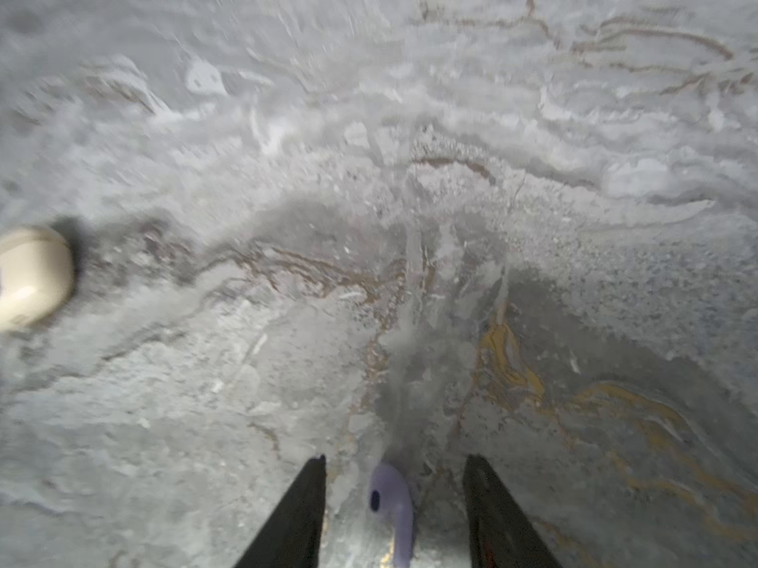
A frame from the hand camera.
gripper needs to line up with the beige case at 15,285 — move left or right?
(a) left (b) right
(a) left
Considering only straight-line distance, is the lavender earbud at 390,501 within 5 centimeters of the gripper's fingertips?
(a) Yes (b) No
(a) Yes
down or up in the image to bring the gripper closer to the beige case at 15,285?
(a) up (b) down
(a) up
